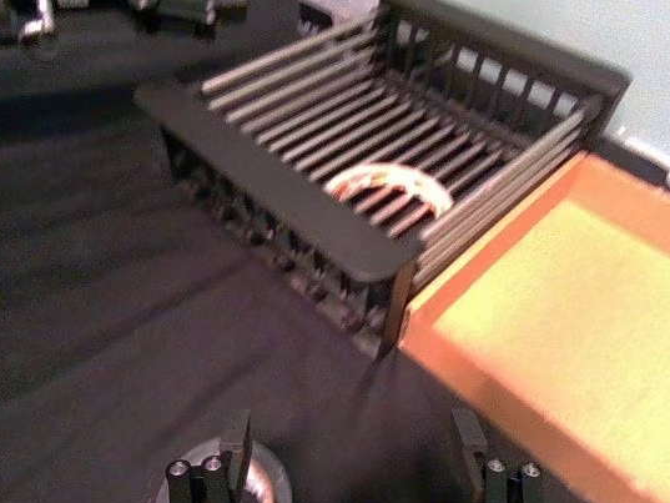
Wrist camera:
How far is pixel (x=218, y=120) from me, looking through this camera? Reply in plain English. Answer: About 29.4cm.
Order pixel (x=348, y=361) and pixel (x=518, y=239) by distance to the camera: which is closest? Reply in plain English. Answer: The nearer one is pixel (x=348, y=361).
How much distance separates the camera from pixel (x=41, y=255)? Reply in plain English. Answer: Depth: 33.5cm.
Out of pixel (x=135, y=73) and pixel (x=151, y=387), which is closer in? Reply in plain English. Answer: Pretty sure it's pixel (x=151, y=387).
